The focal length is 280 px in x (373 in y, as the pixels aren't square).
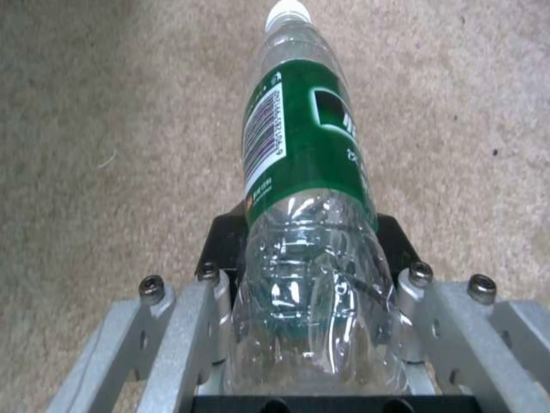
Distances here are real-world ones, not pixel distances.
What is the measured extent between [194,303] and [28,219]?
0.13m

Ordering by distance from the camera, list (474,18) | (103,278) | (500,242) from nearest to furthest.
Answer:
(103,278), (500,242), (474,18)

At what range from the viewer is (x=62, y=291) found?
5.54 inches

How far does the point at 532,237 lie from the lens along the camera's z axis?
0.18 m

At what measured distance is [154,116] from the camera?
188mm

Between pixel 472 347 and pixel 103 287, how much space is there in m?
0.16

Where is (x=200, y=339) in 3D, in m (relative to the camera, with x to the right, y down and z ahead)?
(-0.019, 0.026, 0.072)

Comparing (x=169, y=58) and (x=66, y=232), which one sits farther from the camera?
(x=169, y=58)

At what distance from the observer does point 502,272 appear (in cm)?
17.1

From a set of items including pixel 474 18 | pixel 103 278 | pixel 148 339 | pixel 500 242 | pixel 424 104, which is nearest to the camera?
pixel 148 339

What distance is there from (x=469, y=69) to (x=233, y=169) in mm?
238

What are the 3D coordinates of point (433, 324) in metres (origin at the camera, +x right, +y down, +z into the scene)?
(0.045, 0.025, 0.078)

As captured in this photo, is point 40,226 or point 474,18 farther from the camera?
point 474,18

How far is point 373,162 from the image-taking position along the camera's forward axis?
7.69 inches

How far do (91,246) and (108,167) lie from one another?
3.9 cm

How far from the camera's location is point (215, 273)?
0.09 meters

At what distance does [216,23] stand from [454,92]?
0.21 meters

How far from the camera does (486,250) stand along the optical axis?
0.17 metres

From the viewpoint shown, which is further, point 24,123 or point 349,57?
point 349,57

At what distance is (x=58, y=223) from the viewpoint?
0.498 feet

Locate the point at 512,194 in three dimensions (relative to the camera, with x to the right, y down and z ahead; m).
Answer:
(0.170, -0.007, 0.197)

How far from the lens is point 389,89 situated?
22.7cm

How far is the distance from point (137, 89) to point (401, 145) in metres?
0.19
